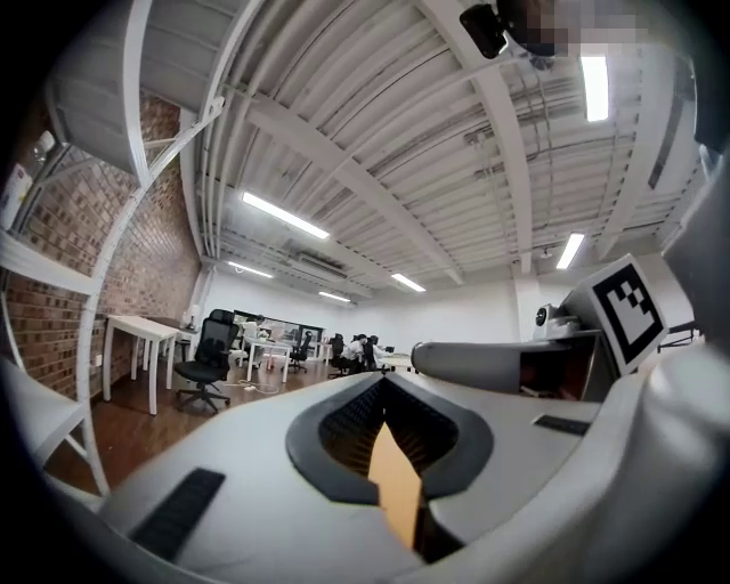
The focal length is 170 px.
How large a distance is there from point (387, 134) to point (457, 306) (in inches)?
148.74

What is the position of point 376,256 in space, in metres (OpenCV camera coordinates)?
(0.081, -0.724, 3.689)

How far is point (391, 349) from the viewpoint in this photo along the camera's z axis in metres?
3.814

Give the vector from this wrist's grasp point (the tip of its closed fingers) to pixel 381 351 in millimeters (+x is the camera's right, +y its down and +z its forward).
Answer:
(161, 1229, 3274)

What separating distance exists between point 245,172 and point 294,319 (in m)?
3.676

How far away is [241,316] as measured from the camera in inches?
149.53

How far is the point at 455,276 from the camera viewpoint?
144.87 inches

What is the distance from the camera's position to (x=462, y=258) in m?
3.429

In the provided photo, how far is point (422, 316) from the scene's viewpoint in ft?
14.449

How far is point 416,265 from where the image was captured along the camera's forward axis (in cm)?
392.5

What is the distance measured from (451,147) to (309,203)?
6.551ft

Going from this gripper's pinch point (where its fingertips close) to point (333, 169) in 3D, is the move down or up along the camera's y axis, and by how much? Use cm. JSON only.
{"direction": "up", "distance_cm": 124.6}

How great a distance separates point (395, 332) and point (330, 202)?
3.676 metres

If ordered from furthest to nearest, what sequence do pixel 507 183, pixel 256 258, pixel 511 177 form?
1. pixel 256 258
2. pixel 507 183
3. pixel 511 177

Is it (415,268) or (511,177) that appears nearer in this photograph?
(511,177)

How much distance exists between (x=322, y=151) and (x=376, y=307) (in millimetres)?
4373

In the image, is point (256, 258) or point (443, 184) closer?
point (443, 184)

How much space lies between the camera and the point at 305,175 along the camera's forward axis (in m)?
1.840

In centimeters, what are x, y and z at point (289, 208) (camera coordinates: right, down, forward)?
(-133.1, -128.6, 241.4)

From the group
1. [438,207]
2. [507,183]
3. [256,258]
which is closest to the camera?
[507,183]

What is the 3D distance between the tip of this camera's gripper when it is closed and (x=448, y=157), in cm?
215.1

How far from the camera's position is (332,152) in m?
1.411

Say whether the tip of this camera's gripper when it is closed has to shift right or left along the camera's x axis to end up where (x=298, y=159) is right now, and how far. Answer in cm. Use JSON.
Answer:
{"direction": "left", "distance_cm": 87.7}

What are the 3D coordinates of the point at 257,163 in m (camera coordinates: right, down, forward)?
(-1.444, -1.567, 1.613)

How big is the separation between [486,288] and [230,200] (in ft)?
17.220

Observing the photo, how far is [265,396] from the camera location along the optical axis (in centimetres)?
194.1

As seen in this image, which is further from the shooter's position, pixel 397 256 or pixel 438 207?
pixel 397 256
